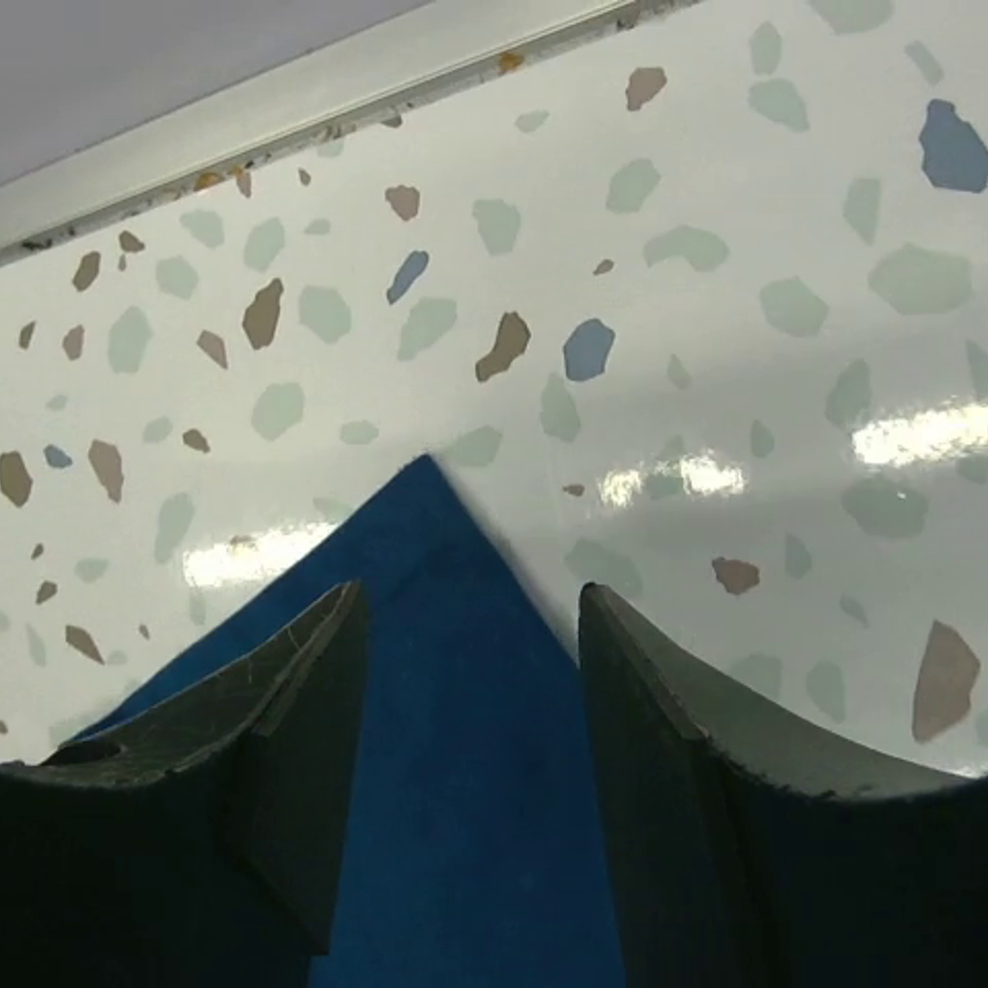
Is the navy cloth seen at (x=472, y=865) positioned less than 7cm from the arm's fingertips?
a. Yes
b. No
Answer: b.
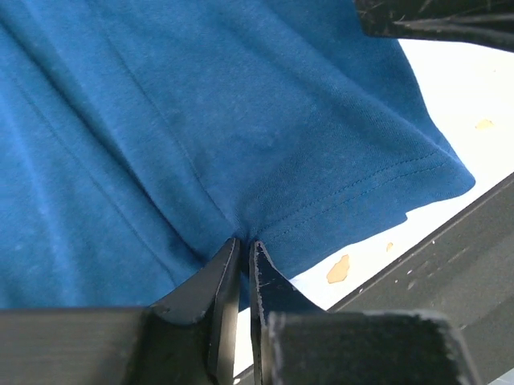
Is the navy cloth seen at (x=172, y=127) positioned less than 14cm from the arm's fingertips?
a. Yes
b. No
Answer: a.
